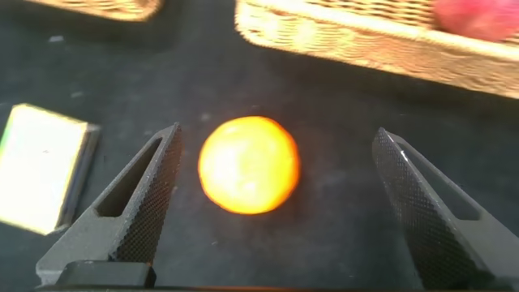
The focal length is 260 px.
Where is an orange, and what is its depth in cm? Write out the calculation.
Position in the image: (249, 165)
Opposite edges: (198, 165), (299, 165)
Size in the image = 299 - 198 = 101 px
True size ≈ 6.9 cm
Distance = focal length · true size / size in the image = 260 · 6.9 / 101 = 17.8 cm
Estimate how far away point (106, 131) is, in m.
0.238
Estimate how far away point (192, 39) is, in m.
0.239
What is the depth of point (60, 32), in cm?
24.2
